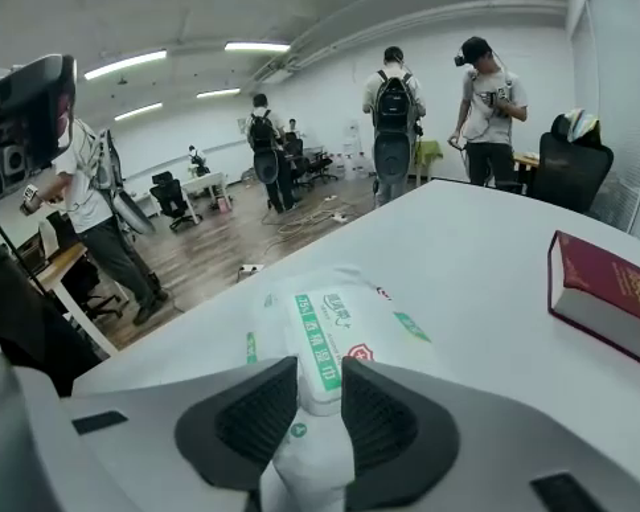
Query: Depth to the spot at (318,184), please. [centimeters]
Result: 429.8 cm
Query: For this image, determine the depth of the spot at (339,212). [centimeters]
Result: 271.6 cm
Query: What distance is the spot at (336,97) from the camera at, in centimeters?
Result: 383.4 cm
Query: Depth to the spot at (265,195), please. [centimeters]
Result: 419.3 cm
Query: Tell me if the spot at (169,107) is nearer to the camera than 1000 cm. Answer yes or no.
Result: yes
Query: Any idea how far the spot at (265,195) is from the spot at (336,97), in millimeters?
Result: 2759 mm
